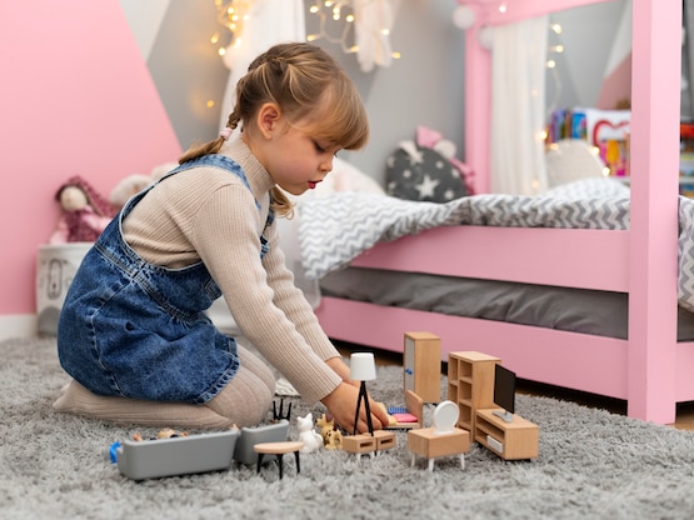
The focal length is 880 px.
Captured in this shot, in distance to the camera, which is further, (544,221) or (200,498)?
(544,221)

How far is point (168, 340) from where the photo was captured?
1.31 meters

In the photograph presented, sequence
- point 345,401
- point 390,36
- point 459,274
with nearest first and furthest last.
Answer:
point 345,401, point 459,274, point 390,36

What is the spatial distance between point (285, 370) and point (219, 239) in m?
0.20

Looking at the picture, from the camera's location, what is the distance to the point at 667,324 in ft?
4.75

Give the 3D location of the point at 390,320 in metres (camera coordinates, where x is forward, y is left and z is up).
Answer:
(2.05, -0.10, -0.14)

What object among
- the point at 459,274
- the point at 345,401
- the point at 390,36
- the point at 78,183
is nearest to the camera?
the point at 345,401

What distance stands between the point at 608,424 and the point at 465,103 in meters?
1.79

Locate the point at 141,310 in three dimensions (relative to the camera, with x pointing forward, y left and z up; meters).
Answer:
(1.30, 0.30, -0.07)

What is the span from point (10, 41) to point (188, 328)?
1391mm

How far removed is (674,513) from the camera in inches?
36.7

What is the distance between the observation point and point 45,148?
243cm

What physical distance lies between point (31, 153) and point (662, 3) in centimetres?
168

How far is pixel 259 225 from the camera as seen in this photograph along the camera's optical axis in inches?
53.0

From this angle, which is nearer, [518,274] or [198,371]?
[198,371]

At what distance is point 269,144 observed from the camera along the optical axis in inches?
51.7

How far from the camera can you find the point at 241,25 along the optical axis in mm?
2538

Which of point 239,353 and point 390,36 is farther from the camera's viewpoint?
point 390,36

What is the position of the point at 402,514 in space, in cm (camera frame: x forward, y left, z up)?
(92, -6, -27)

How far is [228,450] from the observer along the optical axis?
1.05 m

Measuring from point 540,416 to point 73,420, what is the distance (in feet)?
2.37

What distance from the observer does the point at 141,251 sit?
51.9 inches

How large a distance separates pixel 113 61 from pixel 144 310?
143 centimetres
